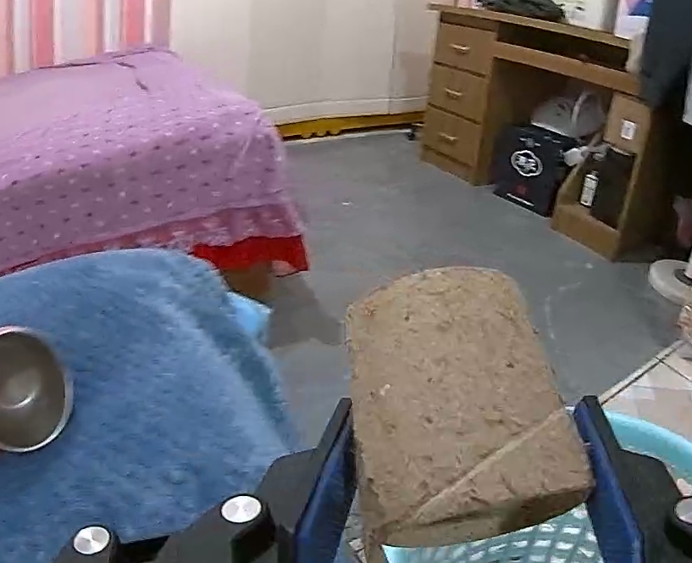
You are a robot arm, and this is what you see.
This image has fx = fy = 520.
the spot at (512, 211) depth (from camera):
75.6 inches
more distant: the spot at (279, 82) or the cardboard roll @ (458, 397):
the spot at (279, 82)
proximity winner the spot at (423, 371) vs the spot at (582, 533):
the spot at (423, 371)
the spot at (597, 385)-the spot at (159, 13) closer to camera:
the spot at (597, 385)
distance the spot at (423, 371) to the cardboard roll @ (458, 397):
0.4 inches
